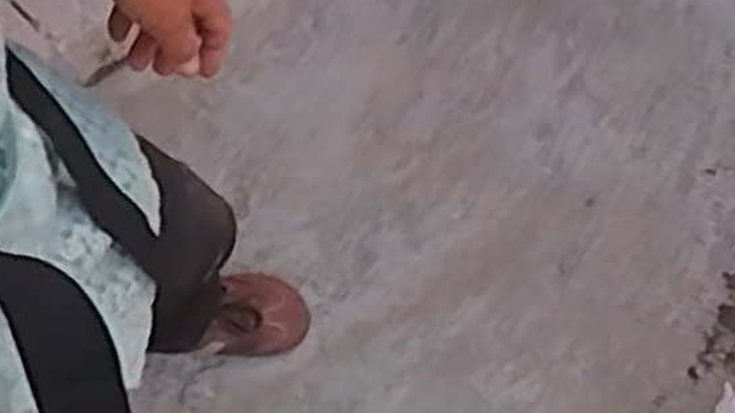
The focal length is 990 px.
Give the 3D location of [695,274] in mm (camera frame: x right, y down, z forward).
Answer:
(394, 82, 1182)

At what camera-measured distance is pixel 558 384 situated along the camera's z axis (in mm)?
1143

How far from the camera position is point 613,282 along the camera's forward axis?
3.899 ft

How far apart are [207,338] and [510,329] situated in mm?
349

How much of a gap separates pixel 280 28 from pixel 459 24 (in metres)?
0.242

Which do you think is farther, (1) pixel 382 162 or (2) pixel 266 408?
(1) pixel 382 162

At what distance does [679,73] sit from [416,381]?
0.534 m

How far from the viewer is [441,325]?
1171 millimetres

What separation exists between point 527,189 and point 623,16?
277 millimetres

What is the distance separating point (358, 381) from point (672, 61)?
0.589m

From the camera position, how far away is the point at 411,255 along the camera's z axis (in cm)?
120.6

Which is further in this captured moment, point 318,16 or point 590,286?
point 318,16

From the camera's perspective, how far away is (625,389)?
1.134 meters

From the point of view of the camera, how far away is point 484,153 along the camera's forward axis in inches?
49.84

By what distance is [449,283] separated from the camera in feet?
3.905

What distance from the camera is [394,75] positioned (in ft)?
4.301

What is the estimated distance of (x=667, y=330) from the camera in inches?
45.74

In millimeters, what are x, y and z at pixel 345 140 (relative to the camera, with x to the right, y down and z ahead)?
(-29, -88, 1307)

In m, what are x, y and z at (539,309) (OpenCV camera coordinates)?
(0.205, 0.122, 1.180)

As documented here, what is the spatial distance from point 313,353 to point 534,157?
14.58 inches

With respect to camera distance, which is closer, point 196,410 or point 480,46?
point 196,410
